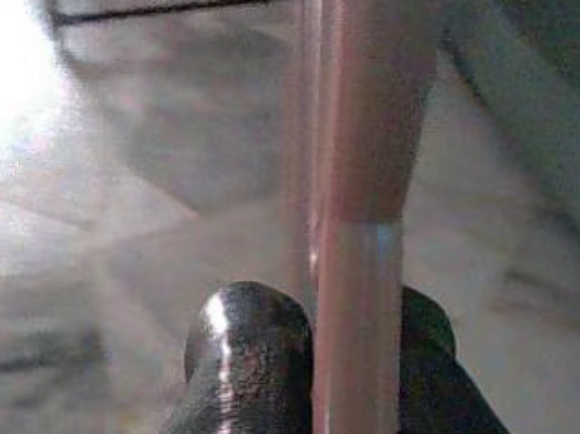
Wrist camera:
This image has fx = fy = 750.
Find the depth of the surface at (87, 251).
Around 1.013 m

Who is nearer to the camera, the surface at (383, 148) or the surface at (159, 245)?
The surface at (383, 148)

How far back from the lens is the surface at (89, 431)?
Around 0.826 m

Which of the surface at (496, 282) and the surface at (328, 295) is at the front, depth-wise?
The surface at (328, 295)

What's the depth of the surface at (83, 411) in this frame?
Around 0.843 m

